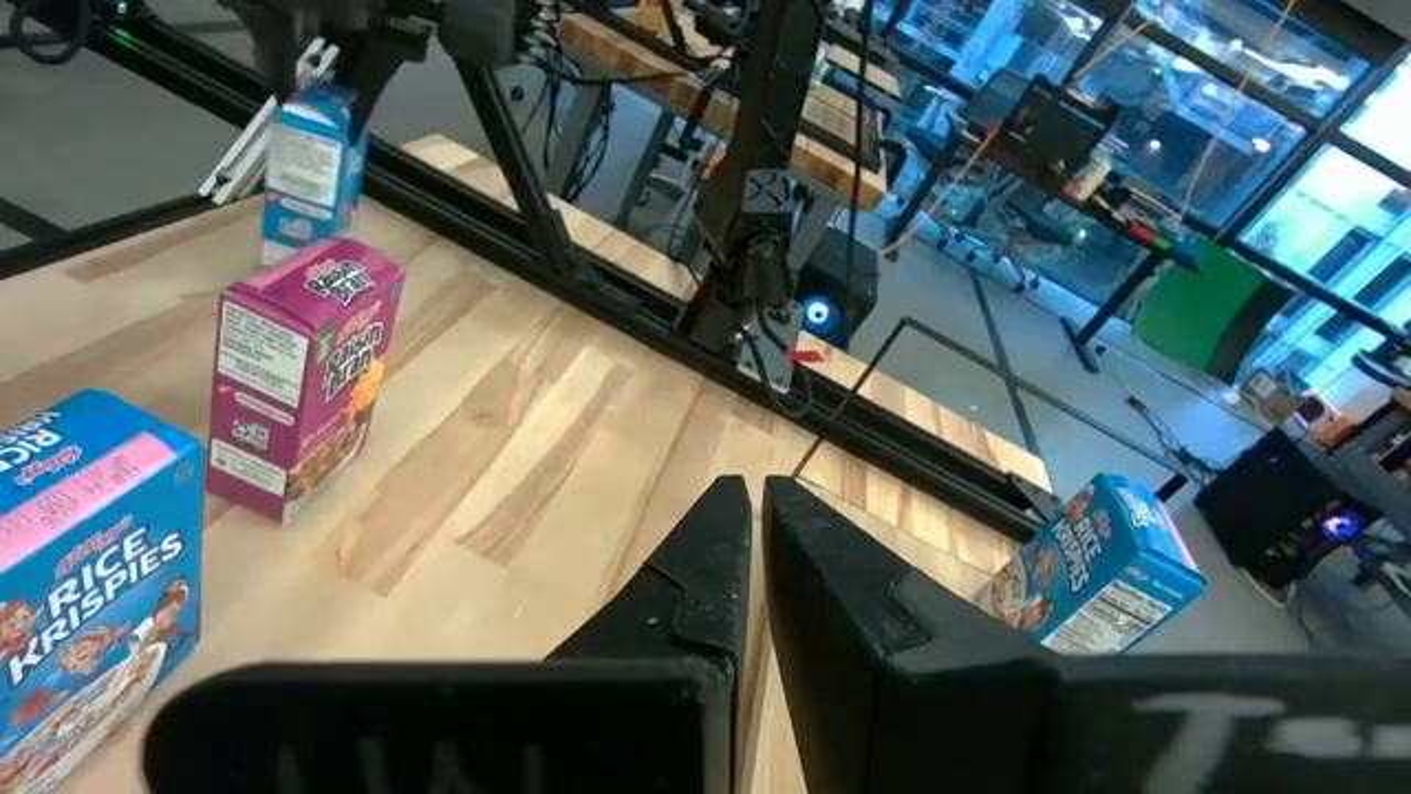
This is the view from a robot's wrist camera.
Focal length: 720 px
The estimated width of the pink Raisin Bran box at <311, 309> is 3.1in.
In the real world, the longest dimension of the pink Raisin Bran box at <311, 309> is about 5.3in.
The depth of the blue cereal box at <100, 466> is 8.0in.
